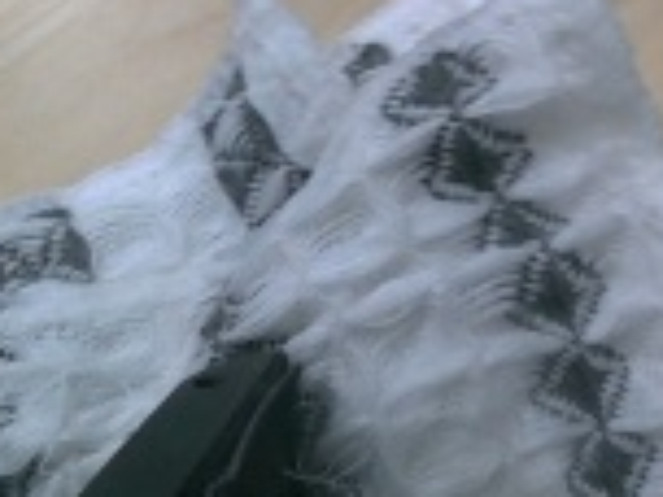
Subtracting the depth of pixel (163, 490) from that of pixel (202, 128) gives 65 millimeters.
Subtracting the depth of pixel (298, 455) from that of pixel (285, 63) gives 31 millimeters.
The camera's distance to pixel (647, 416) comes out to 97 millimeters.
Going straight from pixel (285, 63) to pixel (163, 490) covers 69 millimeters.
The vector from pixel (242, 368) to pixel (647, 416) has a length of 43 millimeters.
From pixel (255, 429) to pixel (298, 455) it is 13 millimeters.
The depth of pixel (242, 368) is 94 millimeters.
